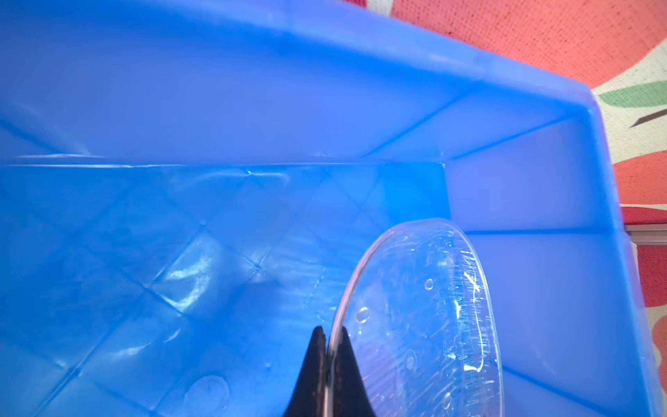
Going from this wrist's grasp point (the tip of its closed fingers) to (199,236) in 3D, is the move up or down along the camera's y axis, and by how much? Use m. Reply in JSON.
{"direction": "up", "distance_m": 0.035}

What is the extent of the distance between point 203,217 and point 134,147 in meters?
0.041

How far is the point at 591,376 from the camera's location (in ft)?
0.394

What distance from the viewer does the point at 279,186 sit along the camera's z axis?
0.466 feet

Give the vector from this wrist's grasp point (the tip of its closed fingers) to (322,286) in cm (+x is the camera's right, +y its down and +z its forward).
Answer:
(-0.3, -0.3, 5.1)

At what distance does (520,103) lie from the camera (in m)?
0.108

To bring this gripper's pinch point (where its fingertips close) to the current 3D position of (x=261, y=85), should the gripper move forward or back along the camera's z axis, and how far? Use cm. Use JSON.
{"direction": "back", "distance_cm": 2.4}

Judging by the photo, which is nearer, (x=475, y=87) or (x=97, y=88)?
(x=97, y=88)

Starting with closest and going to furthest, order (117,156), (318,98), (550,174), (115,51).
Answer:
(115,51) → (318,98) → (117,156) → (550,174)

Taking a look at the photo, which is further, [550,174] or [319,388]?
[550,174]

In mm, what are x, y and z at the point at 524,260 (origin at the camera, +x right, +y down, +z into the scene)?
(120, 32, 142)

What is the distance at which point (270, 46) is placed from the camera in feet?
0.187

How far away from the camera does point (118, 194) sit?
4.25 inches

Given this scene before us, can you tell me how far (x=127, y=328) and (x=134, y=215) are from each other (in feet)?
0.155

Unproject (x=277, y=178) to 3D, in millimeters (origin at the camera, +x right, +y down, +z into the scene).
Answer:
(-31, -15, 142)

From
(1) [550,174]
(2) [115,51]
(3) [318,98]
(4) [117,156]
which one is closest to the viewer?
(2) [115,51]

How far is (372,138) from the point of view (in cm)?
12.5

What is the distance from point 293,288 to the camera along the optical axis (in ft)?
0.452

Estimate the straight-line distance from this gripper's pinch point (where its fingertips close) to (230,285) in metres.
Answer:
0.060

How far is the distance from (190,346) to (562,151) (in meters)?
0.212

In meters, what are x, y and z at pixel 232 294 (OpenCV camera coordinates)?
(-0.051, 0.045, 0.123)

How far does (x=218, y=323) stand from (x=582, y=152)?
20.2 centimetres

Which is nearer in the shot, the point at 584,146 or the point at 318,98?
the point at 318,98

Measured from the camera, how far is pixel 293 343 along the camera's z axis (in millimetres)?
134

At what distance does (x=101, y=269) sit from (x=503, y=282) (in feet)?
0.731

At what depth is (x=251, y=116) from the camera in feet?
0.281
